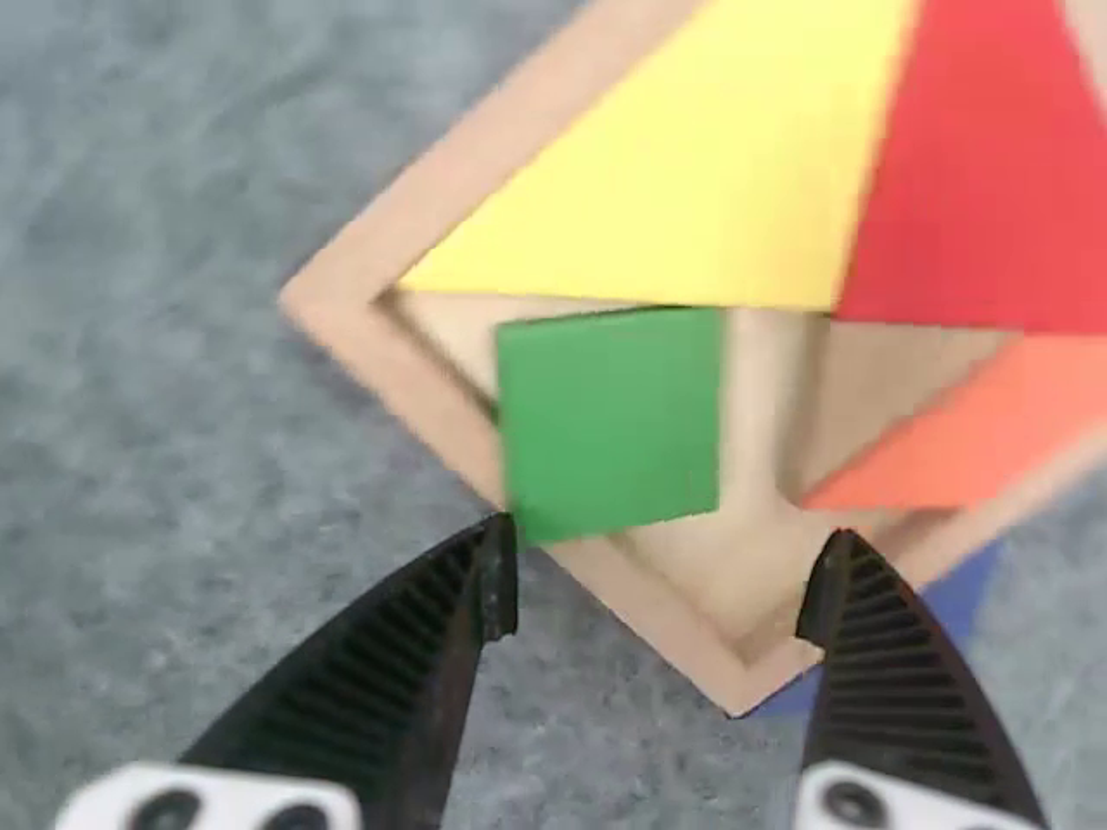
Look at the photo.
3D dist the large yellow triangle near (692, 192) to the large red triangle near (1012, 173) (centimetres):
5
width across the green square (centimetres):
4
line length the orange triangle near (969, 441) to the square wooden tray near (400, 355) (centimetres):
10
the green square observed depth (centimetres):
13
